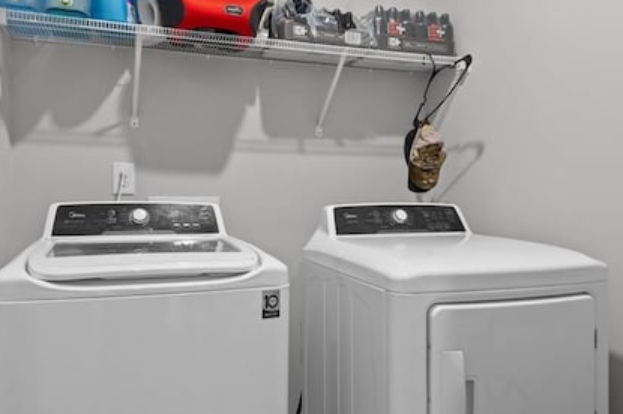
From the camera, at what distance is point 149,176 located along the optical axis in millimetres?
1916

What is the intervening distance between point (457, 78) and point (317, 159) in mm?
697

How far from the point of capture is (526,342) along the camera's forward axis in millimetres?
1268

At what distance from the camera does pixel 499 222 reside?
197cm

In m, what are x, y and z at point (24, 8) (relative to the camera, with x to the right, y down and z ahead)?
(-0.91, -0.63, 1.49)

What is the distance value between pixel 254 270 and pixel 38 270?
1.65ft

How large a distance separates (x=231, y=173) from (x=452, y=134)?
1005mm

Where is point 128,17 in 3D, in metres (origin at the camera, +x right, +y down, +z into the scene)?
(-0.64, -0.66, 1.66)

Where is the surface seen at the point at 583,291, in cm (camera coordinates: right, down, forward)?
(72, 23, 136)

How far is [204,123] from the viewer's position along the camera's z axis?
2002mm

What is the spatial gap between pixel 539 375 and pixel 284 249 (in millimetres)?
1132

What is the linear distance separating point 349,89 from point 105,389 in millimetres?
1633

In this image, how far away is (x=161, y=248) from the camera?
1369mm

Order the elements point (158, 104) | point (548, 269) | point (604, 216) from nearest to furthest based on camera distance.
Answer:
point (548, 269) → point (604, 216) → point (158, 104)

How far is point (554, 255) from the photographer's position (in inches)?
55.1

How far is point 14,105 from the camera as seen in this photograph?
5.74 ft

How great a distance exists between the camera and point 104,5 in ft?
5.29

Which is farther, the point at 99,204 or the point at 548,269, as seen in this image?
the point at 99,204

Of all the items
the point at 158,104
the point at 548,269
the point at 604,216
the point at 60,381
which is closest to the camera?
the point at 60,381

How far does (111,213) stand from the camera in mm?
1611

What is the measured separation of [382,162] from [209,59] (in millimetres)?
906

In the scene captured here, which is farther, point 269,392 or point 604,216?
point 604,216

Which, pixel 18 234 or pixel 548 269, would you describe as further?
pixel 18 234
